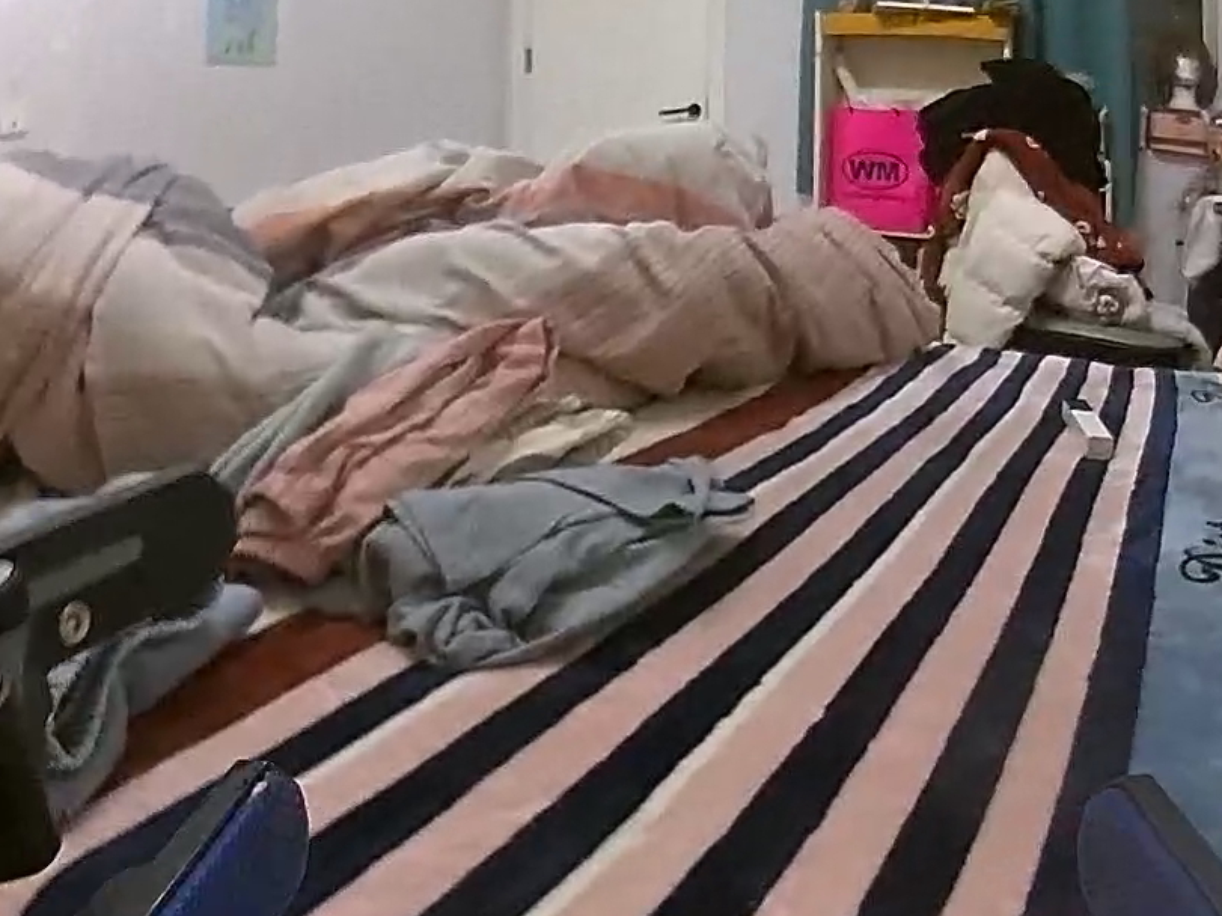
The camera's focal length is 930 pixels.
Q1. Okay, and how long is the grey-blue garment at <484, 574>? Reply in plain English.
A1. The span of the grey-blue garment at <484, 574> along its longest direction is 8.7 inches.

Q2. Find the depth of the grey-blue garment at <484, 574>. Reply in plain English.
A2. The estimated depth of the grey-blue garment at <484, 574> from the camera is 20.5 inches.

